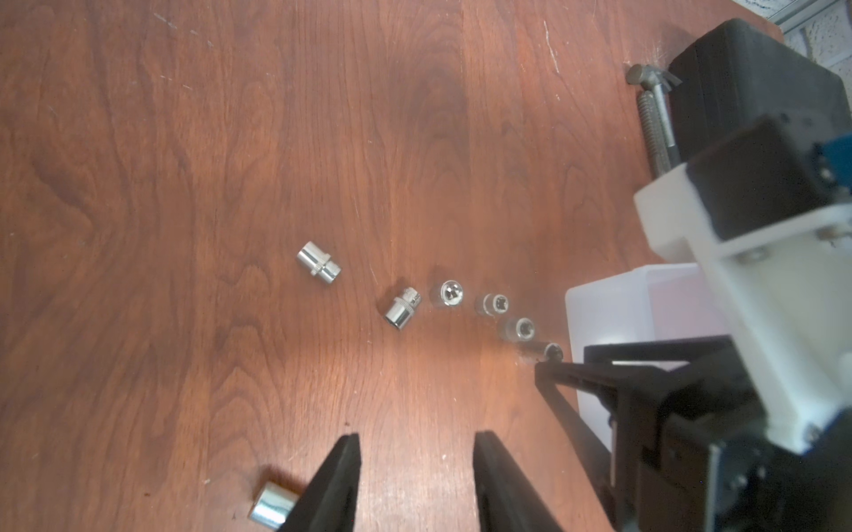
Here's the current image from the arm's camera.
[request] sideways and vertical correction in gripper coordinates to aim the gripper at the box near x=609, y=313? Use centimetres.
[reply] 13.7 right, 3.4 down
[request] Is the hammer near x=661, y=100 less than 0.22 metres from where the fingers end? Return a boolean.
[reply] false
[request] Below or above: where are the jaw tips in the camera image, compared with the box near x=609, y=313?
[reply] below
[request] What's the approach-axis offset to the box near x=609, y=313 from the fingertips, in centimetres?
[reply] 11.8
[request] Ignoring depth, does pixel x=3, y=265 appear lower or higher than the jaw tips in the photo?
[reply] higher
